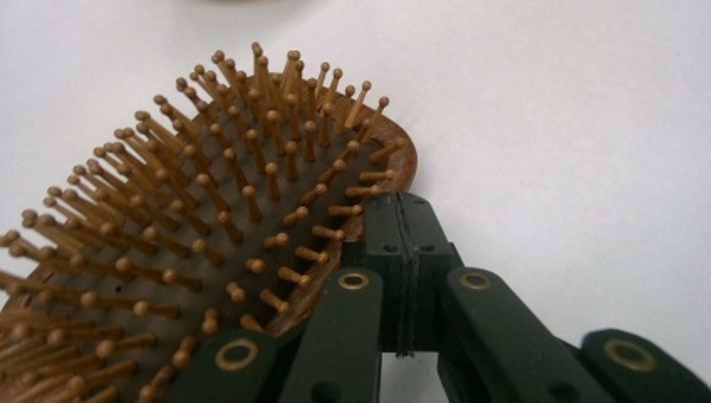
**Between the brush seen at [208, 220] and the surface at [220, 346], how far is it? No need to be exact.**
I get 4 centimetres.

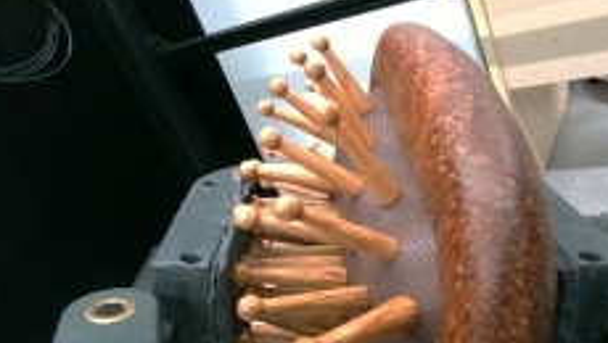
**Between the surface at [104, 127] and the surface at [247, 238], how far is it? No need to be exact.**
I get 146 centimetres.

